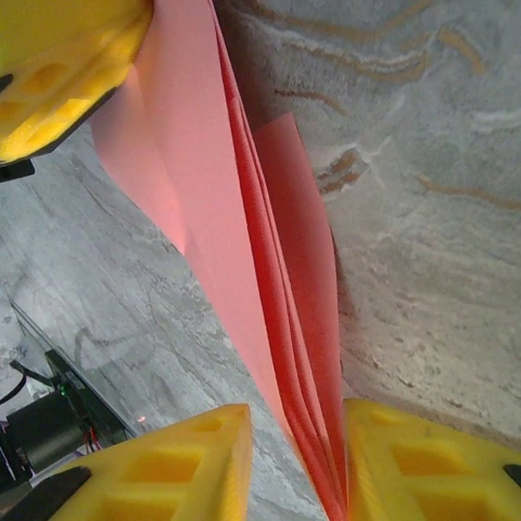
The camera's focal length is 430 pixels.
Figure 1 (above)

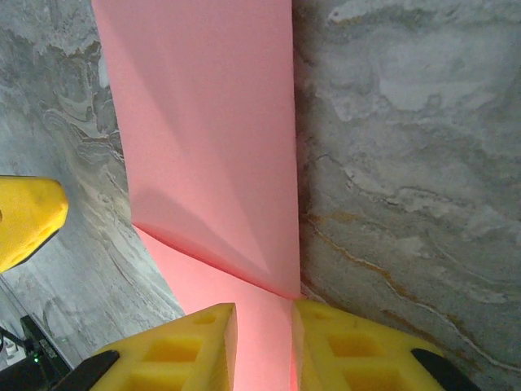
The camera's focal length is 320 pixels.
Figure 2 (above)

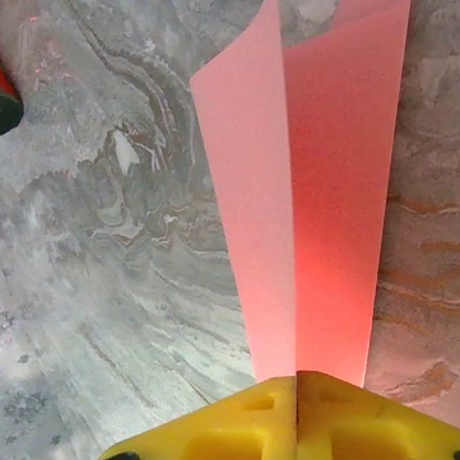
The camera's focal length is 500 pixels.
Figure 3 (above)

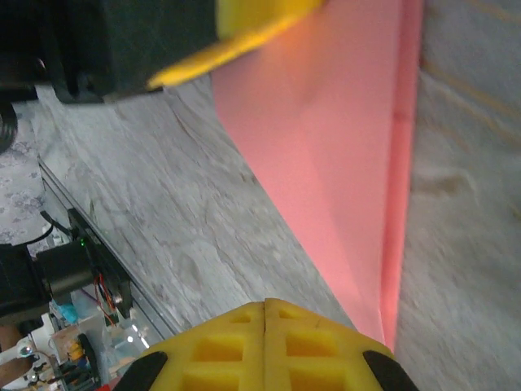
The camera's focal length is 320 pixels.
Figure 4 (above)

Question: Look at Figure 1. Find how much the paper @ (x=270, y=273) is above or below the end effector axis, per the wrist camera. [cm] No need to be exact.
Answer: Looks like 3 centimeters up.

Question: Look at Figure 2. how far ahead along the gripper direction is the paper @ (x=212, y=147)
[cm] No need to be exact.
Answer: About 3 centimeters, forward only.

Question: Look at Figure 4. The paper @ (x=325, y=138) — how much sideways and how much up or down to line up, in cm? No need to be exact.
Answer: 2 centimeters to the right and 4 centimeters up.

